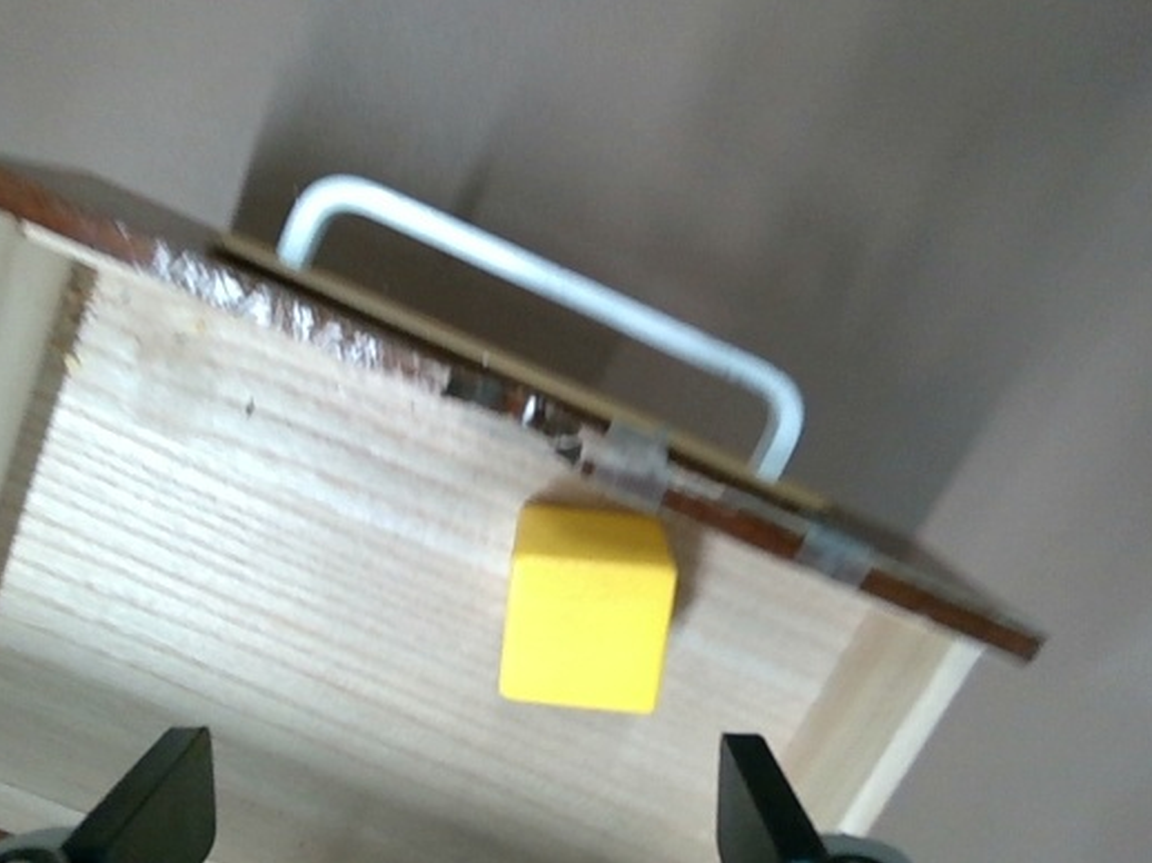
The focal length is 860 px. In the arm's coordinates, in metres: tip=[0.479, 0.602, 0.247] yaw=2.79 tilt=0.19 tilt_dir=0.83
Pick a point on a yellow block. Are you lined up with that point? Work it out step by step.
Yellow block: at (592, 570)
Going straight down, the gripper lands at: (517, 529)
Gap right in the image ≈ 0.024 m
Gap up in the image ≈ -0.006 m
Image right, in the arm's axes = (cos(yaw), sin(yaw)) = (cos(2.79), sin(2.79)) = (-0.939, 0.344)
Image up, in the arm's axes = (-sin(yaw), cos(yaw)) = (-0.344, -0.939)
Move = gap right · image right + gap up · image up = 0.024 · (-0.939, 0.344) + (-0.006) · (-0.344, -0.939) = (-0.020, 0.014) m
Target = tip + move = (0.479, 0.602) + (-0.020, 0.014) = (0.459, 0.616) m
Length of the move = √((-0.020)² + 0.014²) = 0.024 m
Lined up (within 0.02 m)? 0.024 ≥ 0.02, so no
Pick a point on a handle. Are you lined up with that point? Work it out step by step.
Handle: at (339, 194)
Going straight down, the gripper lands at: (517, 529)
Gap right in the image ≈ -0.050 m
Gap up in the image ≈ 0.102 m
Image right, in the arm's axes = (cos(yaw), sin(yaw)) = (cos(2.79), sin(2.79)) = (-0.939, 0.344)
Image up, in the arm's axes = (-sin(yaw), cos(yaw)) = (-0.344, -0.939)
Move = gap right · image right + gap up · image up = -0.050 · (-0.939, 0.344) + 0.102 · (-0.344, -0.939) = (0.012, -0.113) m
Target = tip + move = (0.479, 0.602) + (0.012, -0.113) = (0.491, 0.489) m
Length of the move = √(0.012² + (-0.113)²) = 0.114 m
Lined up (within 0.02 m)? 0.114 ≥ 0.02, so no
